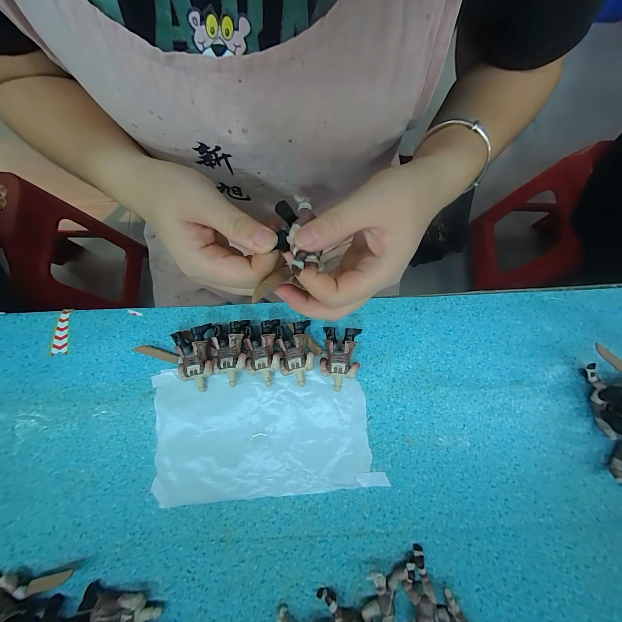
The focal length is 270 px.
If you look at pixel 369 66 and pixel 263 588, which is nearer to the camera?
pixel 369 66

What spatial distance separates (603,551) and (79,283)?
1.47 meters

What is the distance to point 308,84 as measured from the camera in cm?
16.3

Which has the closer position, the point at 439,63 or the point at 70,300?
the point at 439,63

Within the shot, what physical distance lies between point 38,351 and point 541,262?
97.7 cm

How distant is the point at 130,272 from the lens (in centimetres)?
91.4

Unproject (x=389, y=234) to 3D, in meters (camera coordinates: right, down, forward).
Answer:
(0.048, -0.047, 0.163)

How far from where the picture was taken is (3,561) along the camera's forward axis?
222 mm

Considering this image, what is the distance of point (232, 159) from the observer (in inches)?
8.29

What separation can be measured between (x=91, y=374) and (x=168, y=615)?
8.47 inches

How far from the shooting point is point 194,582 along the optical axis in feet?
0.73

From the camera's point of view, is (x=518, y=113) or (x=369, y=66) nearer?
(x=369, y=66)

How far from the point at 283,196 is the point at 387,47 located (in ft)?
0.44

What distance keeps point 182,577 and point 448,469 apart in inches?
9.74

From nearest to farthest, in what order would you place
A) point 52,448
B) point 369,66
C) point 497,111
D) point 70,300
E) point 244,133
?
point 369,66, point 244,133, point 497,111, point 52,448, point 70,300

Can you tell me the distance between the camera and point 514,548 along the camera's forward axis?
0.23 metres

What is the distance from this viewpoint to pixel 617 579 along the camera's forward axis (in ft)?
0.73

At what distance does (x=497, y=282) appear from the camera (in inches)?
34.50

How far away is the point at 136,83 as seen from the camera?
0.16m

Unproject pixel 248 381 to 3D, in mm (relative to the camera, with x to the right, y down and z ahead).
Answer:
(-61, 70, 261)

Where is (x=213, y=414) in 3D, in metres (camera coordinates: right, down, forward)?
(-0.093, 0.098, 0.253)

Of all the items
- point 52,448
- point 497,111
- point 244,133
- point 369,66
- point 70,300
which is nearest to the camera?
point 369,66

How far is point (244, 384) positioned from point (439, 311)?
0.693 ft
